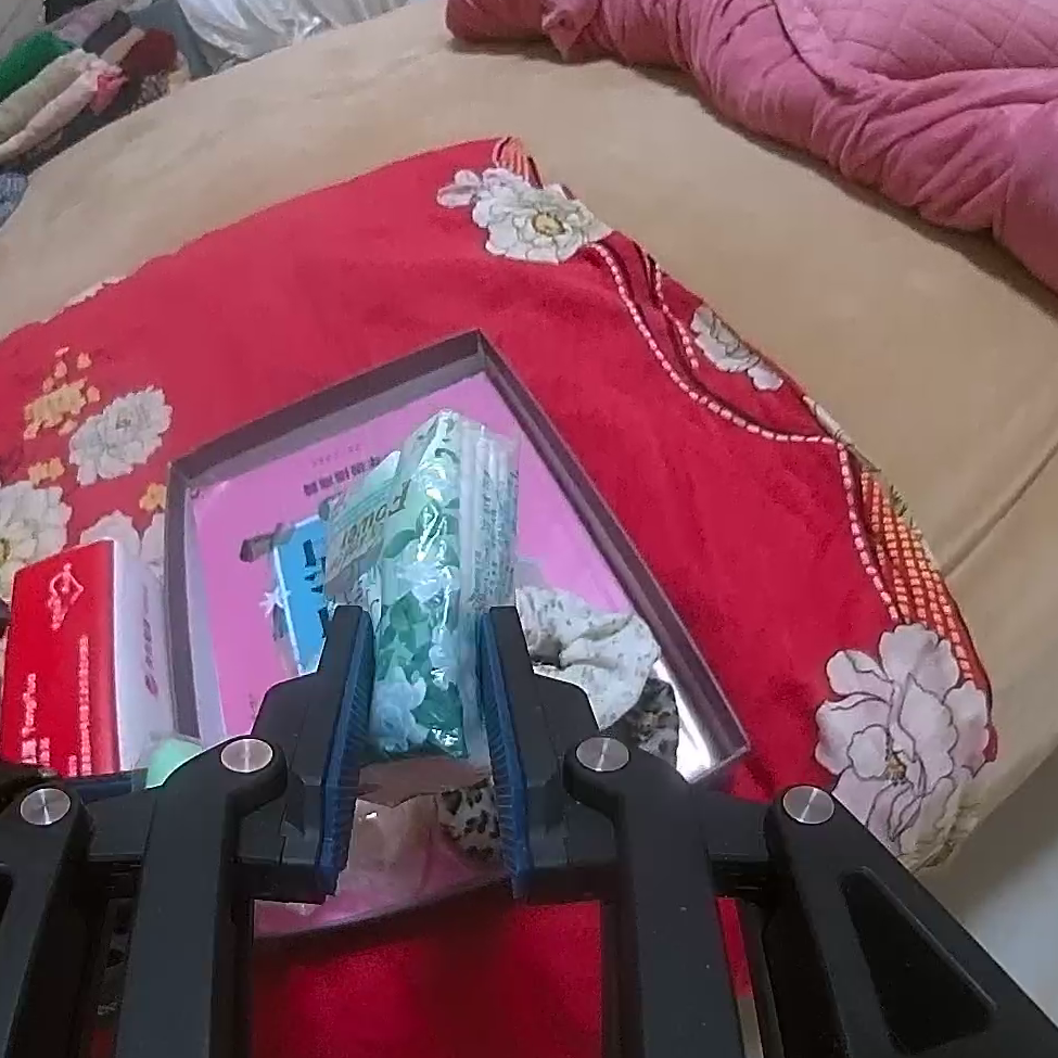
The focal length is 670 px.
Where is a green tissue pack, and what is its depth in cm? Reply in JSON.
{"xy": [426, 566], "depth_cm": 12.1}
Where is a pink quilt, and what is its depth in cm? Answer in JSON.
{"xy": [879, 37], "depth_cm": 43.8}
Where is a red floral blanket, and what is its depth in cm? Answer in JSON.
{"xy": [338, 275], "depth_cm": 55.7}
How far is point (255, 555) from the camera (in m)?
0.38
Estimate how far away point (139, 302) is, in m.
0.65
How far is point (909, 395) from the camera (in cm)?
32.8
